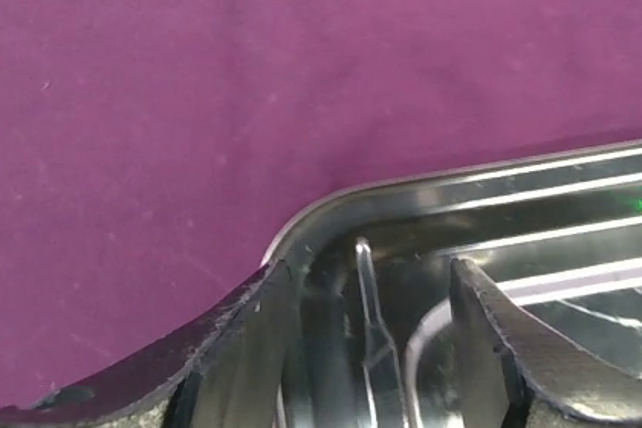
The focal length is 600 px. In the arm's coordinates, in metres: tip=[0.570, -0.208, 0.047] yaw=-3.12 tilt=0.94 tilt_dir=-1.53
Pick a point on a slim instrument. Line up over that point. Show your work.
Slim instrument: pixel (361, 257)
Spot straight below the gripper: (377, 263)
Error right in the image ≈ -0.005 m
Error up in the image ≈ 0.002 m
Image right, in the arm's axes = (cos(yaw), sin(yaw)) = (cos(-3.12), sin(-3.12)) = (-1.000, -0.022)
Image up, in the arm's axes = (-sin(yaw), cos(yaw)) = (0.022, -1.000)
Move = error right × image right + error up × image up = -0.005 × (-1.000, -0.022) + 0.002 × (0.022, -1.000) = (0.005, -0.002) m
Target = tip + move = (0.570, -0.208) + (0.005, -0.002) = (0.575, -0.210) m
Length of the move = √(0.005² + (-0.002)²) = 0.005 m
Lined up before moving (within 0.02 m)? 0.005 < 0.02, so yes
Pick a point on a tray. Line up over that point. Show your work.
Tray: pixel (578, 173)
Spot straight below the gripper: (377, 263)
Error right in the image ≈ 0.058 m
Error up in the image ≈ 0.026 m
Image right, in the arm's axes = (cos(yaw), sin(yaw)) = (cos(-3.12), sin(-3.12)) = (-1.000, -0.022)
Image up, in the arm's axes = (-sin(yaw), cos(yaw)) = (0.022, -1.000)
Move = error right × image right + error up × image up = 0.058 × (-1.000, -0.022) + 0.026 × (0.022, -1.000) = (-0.057, -0.027) m
Target = tip + move = (0.570, -0.208) + (-0.057, -0.027) = (0.513, -0.235) m
Length of the move = √((-0.057)² + (-0.027)²) = 0.063 m
Lined up before moving (within 0.02 m)? 0.063 ≥ 0.02, so no
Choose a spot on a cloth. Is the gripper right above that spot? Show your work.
Cloth: pixel (181, 60)
Spot straight below the gripper: (377, 263)
Error right in the image ≈ -0.059 m
Error up in the image ≈ 0.060 m
Image right, in the arm's axes = (cos(yaw), sin(yaw)) = (cos(-3.12), sin(-3.12)) = (-1.000, -0.022)
Image up, in the arm's axes = (-sin(yaw), cos(yaw)) = (0.022, -1.000)
Move = error right × image right + error up × image up = -0.059 × (-1.000, -0.022) + 0.060 × (0.022, -1.000) = (0.060, -0.059) m
Target = tip + move = (0.570, -0.208) + (0.060, -0.059) = (0.630, -0.267) m
Length of the move = √(0.060² + (-0.059)²) = 0.084 m
Lined up (within 0.02 m)? 0.084 ≥ 0.02, so no
